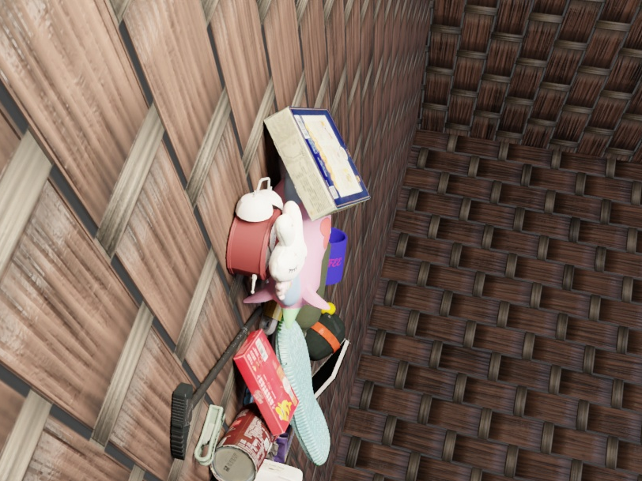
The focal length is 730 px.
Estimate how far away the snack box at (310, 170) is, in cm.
96.7
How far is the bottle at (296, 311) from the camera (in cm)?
124.3
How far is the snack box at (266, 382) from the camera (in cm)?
105.8
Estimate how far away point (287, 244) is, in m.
0.88
